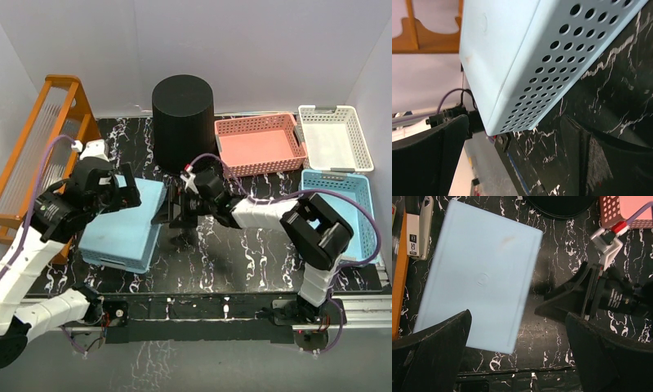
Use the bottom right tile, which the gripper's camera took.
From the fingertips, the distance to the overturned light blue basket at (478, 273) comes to 18.7 centimetres.
